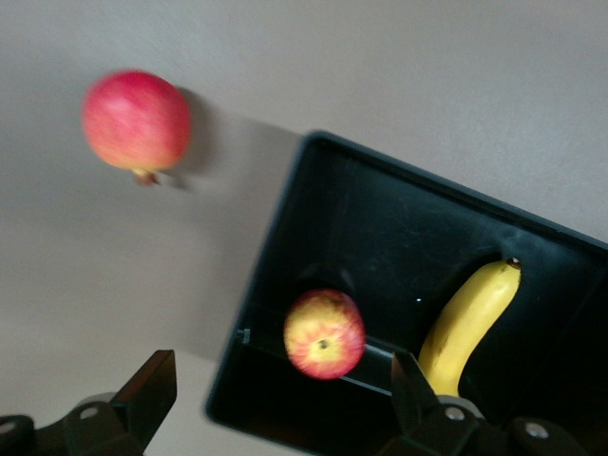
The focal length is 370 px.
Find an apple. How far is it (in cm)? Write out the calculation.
Position in the image: (324, 333)
Opposite edges: (324, 289), (324, 380)
Span in the image = 380 - 289 = 91 px
Actual span ≈ 7.8 cm
Distance from the camera = focal length · actual span / span in the image = 370 · 7.8 / 91 = 31.7 cm
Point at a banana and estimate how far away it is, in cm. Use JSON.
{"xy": [465, 323], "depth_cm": 32.2}
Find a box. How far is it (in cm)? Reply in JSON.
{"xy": [380, 218], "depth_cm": 33.7}
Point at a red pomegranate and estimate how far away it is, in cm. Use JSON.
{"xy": [136, 121], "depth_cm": 25.8}
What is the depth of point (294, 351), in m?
0.310
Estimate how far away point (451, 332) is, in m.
0.326
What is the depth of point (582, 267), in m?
0.342
